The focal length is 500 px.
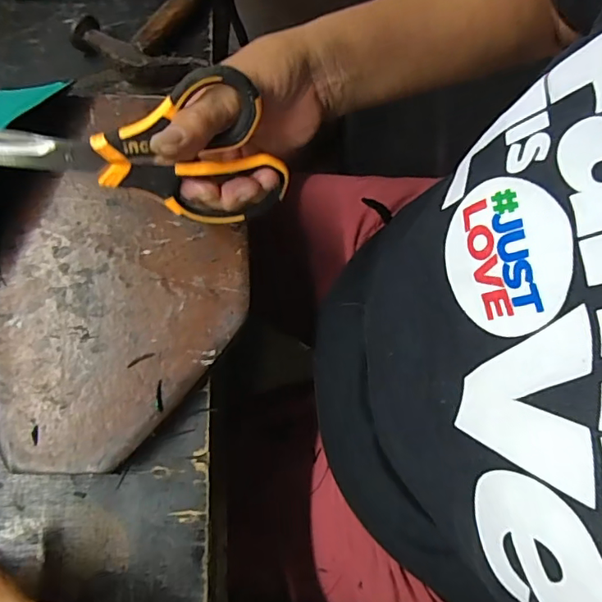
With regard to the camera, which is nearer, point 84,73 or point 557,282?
point 557,282

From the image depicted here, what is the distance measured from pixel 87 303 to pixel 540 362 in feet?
0.886

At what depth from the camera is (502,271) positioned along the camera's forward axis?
22.7 centimetres

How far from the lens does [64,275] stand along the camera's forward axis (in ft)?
1.101

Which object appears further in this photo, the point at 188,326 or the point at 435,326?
the point at 188,326

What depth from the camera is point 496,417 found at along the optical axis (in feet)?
0.720

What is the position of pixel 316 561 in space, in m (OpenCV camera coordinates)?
(0.011, 0.209, 0.409)

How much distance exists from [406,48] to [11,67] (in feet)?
1.066

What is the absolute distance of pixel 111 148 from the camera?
0.268 m

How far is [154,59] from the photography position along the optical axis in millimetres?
382

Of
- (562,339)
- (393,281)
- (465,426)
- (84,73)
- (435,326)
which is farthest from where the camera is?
(84,73)

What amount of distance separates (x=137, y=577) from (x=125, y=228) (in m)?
0.223

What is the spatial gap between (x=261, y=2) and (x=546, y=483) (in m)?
1.404

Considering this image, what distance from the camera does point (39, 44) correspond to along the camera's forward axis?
410 millimetres

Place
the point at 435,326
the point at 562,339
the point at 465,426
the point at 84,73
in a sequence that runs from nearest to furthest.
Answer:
the point at 562,339 < the point at 465,426 < the point at 435,326 < the point at 84,73

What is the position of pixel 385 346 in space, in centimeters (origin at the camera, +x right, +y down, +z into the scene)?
(5.1, 2.7, 31.0)

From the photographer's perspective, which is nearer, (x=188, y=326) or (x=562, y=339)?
(x=562, y=339)

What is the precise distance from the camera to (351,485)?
14.84 inches

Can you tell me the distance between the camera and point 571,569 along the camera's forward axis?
0.609ft

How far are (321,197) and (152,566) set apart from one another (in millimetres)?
349

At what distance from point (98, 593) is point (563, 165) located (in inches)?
13.24

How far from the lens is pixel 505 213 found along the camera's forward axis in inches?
8.86

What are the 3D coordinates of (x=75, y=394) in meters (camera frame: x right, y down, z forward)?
(-0.143, 0.058, 0.312)
